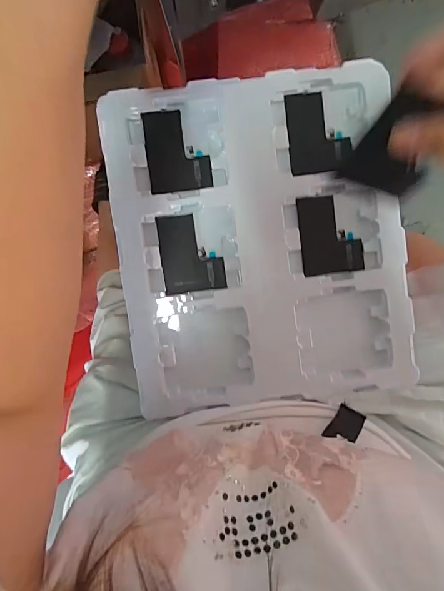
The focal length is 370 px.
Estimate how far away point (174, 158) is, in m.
0.36
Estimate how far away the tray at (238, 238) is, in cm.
36.7
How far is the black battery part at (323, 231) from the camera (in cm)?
37.0
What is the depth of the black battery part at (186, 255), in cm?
37.0
